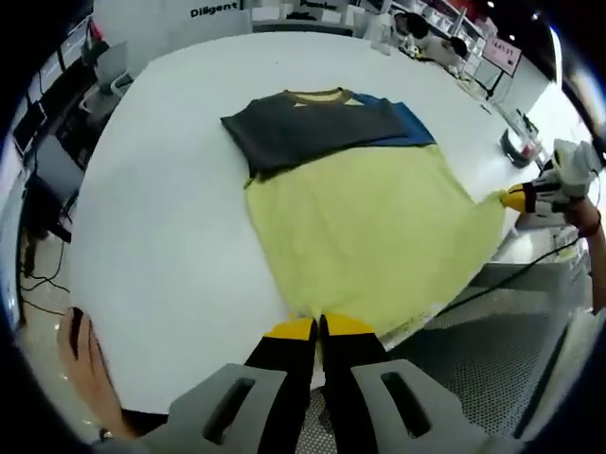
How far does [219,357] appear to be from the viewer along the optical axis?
0.146 m

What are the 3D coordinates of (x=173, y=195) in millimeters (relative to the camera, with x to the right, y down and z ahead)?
(-166, -39, 207)

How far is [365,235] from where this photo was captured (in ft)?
0.705

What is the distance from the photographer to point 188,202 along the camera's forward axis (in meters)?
0.205

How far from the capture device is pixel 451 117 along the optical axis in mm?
425

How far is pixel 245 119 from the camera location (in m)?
0.264

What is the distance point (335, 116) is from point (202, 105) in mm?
247

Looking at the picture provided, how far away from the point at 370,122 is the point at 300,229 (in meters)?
0.239

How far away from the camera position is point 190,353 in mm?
141

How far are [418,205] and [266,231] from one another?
0.203m

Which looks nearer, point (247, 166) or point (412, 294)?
point (412, 294)

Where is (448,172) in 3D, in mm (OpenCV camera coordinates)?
(257, -100, 292)

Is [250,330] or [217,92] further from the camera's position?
[217,92]

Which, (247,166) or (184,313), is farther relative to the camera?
(247,166)

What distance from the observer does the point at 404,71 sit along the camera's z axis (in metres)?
0.546

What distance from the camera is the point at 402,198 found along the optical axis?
9.67 inches

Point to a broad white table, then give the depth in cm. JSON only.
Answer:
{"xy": [161, 218], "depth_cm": 19.3}

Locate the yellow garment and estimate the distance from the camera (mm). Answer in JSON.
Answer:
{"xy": [365, 236], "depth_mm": 215}

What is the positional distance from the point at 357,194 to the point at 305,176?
66mm
